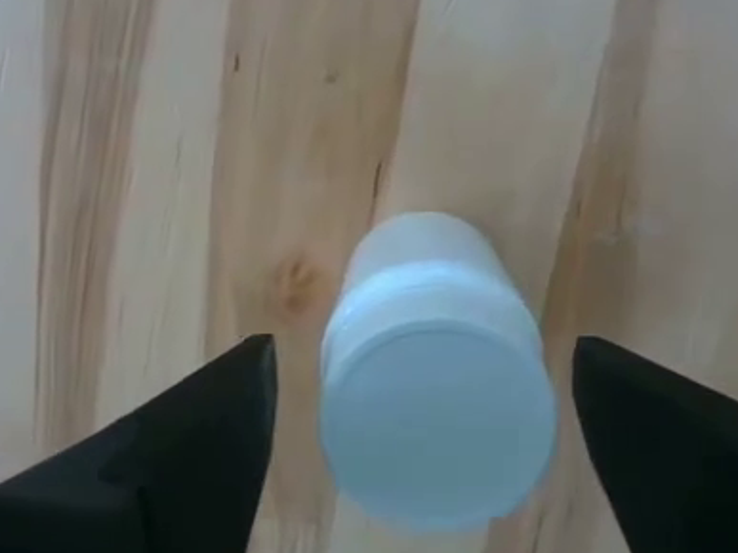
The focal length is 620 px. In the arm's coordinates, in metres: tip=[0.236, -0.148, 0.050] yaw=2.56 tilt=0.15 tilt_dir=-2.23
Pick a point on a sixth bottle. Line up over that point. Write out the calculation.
Sixth bottle: at (435, 374)
Where the gripper would land: (428, 364)
Error right in the picture: about -0.002 m
Error up in the picture: about 0.008 m
Picture right, in the arm's axes = (cos(yaw), sin(yaw)) = (cos(2.56), sin(2.56)) = (-0.836, 0.549)
Picture up, in the arm's axes = (-sin(yaw), cos(yaw)) = (-0.549, -0.836)
Move = error right * picture right + error up * picture up = -0.002 * (-0.836, 0.549) + 0.008 * (-0.549, -0.836) = (-0.003, -0.008) m
New position = tip + move = (0.236, -0.148) + (-0.003, -0.008) = (0.233, -0.156) m
Distance to move = sqrt((-0.003)^2 + (-0.008)^2) = 0.009 m
Lined up already (within 0.02 m)? 0.009 < 0.02, so yes
